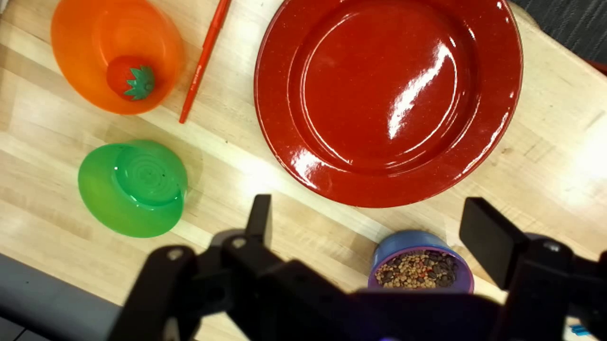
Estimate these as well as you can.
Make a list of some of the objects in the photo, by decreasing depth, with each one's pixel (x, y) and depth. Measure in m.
- green bowl: [136, 188], 0.439 m
- blue cup: [398, 243], 0.410 m
- red plate: [366, 103], 0.373 m
- orange bowl: [87, 35], 0.354 m
- red pen: [216, 24], 0.348 m
- red toy strawberry: [130, 77], 0.342 m

